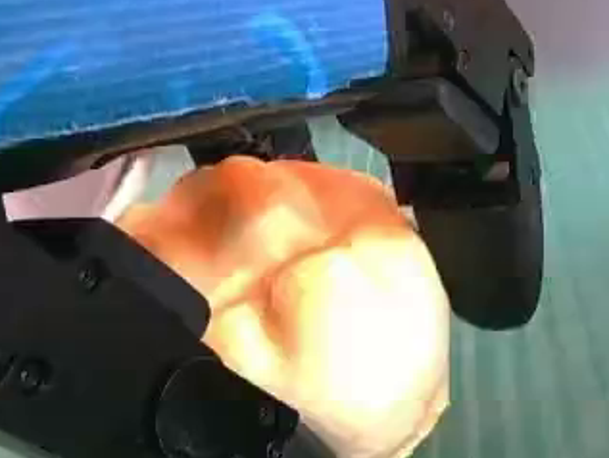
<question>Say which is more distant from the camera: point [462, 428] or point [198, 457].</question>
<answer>Point [462, 428] is farther.</answer>
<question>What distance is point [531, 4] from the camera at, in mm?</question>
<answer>Somewhere near 766 millimetres.</answer>
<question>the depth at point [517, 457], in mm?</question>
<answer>About 178 millimetres.</answer>
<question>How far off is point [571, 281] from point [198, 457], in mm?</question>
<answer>It's about 168 millimetres.</answer>
